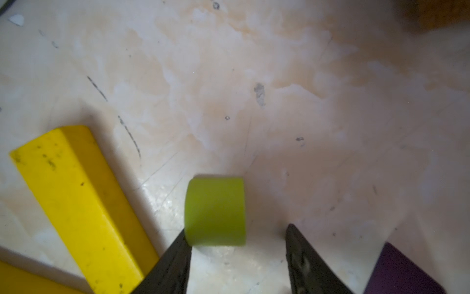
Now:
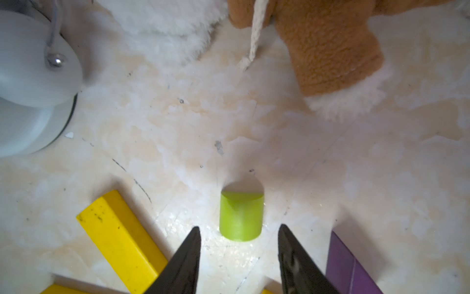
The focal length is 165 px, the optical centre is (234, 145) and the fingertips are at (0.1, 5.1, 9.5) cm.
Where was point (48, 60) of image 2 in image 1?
out of view
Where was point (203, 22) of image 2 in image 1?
out of view
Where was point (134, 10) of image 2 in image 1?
out of view
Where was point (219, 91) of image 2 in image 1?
[279, 4]
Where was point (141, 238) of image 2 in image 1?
[117, 206]
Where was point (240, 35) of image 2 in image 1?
out of view
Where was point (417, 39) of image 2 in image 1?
out of view
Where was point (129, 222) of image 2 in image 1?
[100, 179]
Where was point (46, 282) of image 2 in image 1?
out of view
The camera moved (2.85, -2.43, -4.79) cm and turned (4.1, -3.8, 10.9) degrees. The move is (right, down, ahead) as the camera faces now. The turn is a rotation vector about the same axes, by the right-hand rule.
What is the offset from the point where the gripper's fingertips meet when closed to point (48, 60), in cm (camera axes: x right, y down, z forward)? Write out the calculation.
In image 1: out of view, so can't triangulate
Depth ≈ 9.9 cm
Right of the camera ≈ -11.3 cm
Down from the camera ≈ -4.8 cm
From the fingertips = (right, down, depth) - fingertips = (-11.3, -4.8, 9.9) - (0.1, 5.1, 9.5) = (-11.4, -9.9, 0.4) cm
Between the fingers? no
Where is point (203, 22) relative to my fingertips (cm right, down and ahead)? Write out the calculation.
In image 1: out of view, so can't triangulate
Depth ≈ 10.8 cm
Right of the camera ≈ -2.1 cm
Down from the camera ≈ -7.5 cm
From the fingertips = (right, down, depth) - fingertips = (-2.1, -7.5, 10.8) - (0.1, 5.1, 9.5) = (-2.2, -12.6, 1.3) cm
Between the fingers? no
